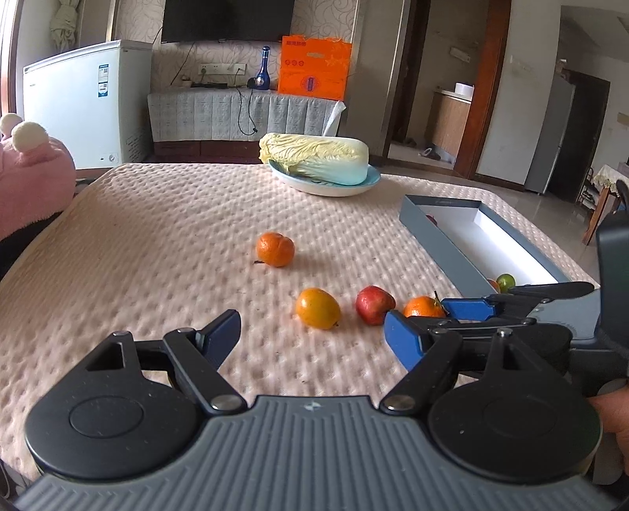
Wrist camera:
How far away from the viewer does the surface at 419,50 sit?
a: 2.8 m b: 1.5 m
a
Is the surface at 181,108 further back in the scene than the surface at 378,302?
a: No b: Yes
b
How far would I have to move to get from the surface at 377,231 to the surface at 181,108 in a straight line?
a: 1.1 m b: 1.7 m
b
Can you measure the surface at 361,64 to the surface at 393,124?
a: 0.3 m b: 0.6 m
b
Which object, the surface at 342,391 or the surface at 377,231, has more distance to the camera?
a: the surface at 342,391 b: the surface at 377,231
b
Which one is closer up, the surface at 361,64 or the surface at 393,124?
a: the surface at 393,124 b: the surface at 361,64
b
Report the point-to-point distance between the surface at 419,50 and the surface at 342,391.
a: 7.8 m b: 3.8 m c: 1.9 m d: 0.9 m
b
